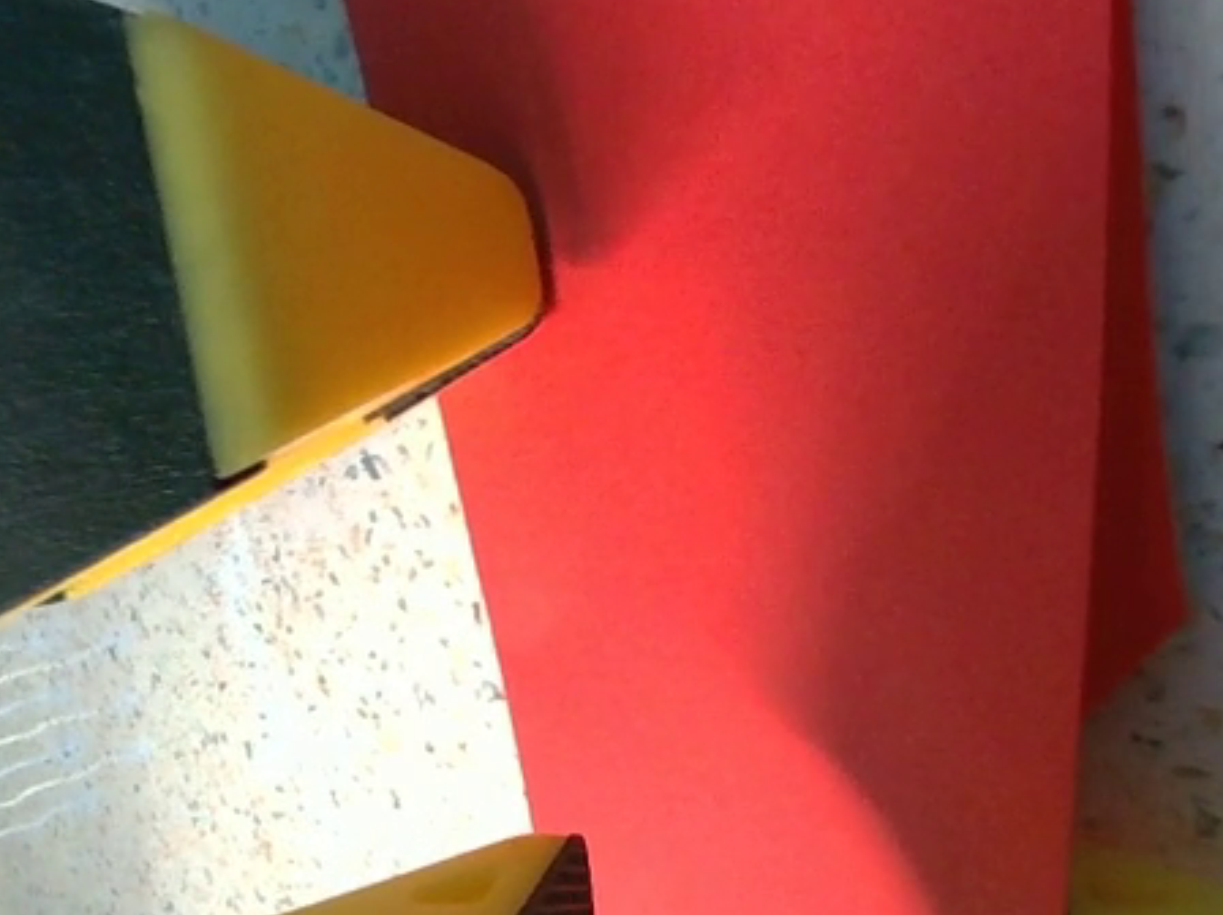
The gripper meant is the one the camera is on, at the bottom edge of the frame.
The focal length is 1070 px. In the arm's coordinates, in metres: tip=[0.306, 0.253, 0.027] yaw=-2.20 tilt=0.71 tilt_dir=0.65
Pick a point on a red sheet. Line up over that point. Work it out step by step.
Red sheet: pixel (802, 85)
Going straight down, the gripper lands at: (885, 807)
Gap right in the picture ~ -0.009 m
Gap up in the picture ~ 0.067 m
Picture right, in the arm's axes = (cos(yaw), sin(yaw)) = (cos(-2.20), sin(-2.20)) = (-0.589, -0.808)
Picture up, in the arm's axes = (-sin(yaw), cos(yaw)) = (0.808, -0.589)
Move = gap right * picture right + gap up * picture up = -0.009 * (-0.589, -0.808) + 0.067 * (0.808, -0.589) = (0.059, -0.032) m
Goal = tip + move = (0.306, 0.253) + (0.059, -0.032) = (0.365, 0.221) m
Length of the move = sqrt(0.059**2 + (-0.032)**2) = 0.067 m
Lined up already (within 0.02 m)? 0.067 >= 0.02, so no
